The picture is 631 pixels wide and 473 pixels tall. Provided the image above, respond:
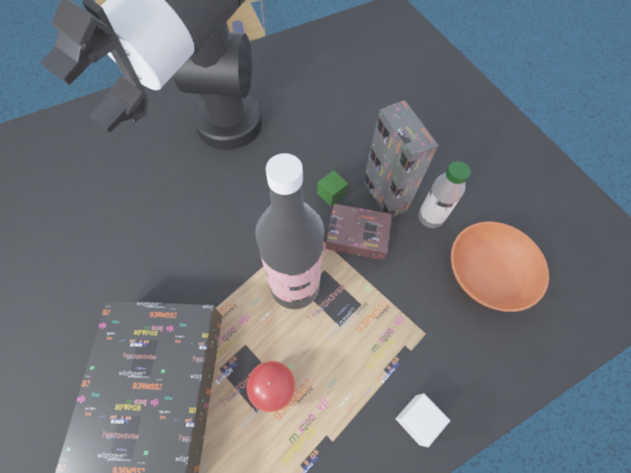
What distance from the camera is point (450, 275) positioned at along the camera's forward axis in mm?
596

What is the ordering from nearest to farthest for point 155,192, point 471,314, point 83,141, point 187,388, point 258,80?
1. point 187,388
2. point 471,314
3. point 155,192
4. point 83,141
5. point 258,80

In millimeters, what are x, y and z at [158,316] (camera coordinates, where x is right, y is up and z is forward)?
(-207, -106, 496)

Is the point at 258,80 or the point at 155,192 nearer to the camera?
the point at 155,192

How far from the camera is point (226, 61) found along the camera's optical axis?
55.3 cm

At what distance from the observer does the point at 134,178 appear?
2.184ft

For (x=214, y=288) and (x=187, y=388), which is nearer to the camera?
(x=187, y=388)

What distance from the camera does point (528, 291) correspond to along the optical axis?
1.854ft

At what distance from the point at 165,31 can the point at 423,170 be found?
0.37m

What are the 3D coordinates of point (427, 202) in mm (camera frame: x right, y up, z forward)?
(177, 54, 593)

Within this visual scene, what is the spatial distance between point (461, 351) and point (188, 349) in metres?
0.38

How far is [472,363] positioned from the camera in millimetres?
538

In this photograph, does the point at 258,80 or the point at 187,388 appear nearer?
the point at 187,388

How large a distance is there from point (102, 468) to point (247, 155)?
504mm

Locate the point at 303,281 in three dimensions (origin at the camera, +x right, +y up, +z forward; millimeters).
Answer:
(-15, -56, 462)

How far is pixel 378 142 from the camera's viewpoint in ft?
1.84

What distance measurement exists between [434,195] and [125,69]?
1.406 feet

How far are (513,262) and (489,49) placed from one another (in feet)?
5.67

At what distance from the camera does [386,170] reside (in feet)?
1.87

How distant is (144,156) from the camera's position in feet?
2.25

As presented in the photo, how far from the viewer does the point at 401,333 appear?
1.817 ft

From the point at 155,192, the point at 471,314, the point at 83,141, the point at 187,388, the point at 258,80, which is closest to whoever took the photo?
the point at 187,388

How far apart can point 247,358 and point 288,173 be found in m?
0.33
